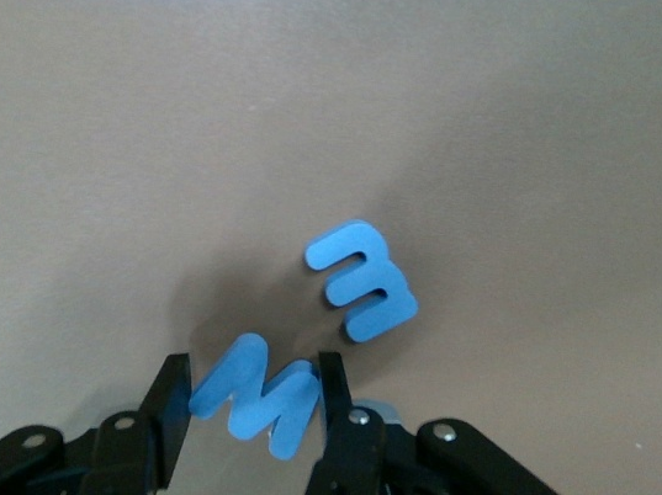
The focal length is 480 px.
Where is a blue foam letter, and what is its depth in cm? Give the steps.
Pixel: (284, 403)
Opposite edges: (213, 368), (308, 418)
Span in pixels = √((308 − 213)² + (418 − 368)²) = 107 px
Real span ≈ 3.3 cm
Distance from the camera = focal length × real span / span in pixels = 480 × 3.3 / 107 = 14.8 cm
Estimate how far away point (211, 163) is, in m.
0.152
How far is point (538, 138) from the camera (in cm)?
15.1
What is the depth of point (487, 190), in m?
0.153
